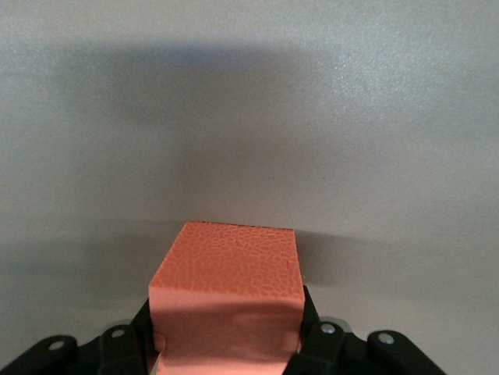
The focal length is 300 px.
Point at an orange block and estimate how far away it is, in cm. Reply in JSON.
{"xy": [228, 300], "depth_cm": 11.7}
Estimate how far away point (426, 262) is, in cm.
16.5
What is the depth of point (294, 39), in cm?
13.1
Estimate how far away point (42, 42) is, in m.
0.138
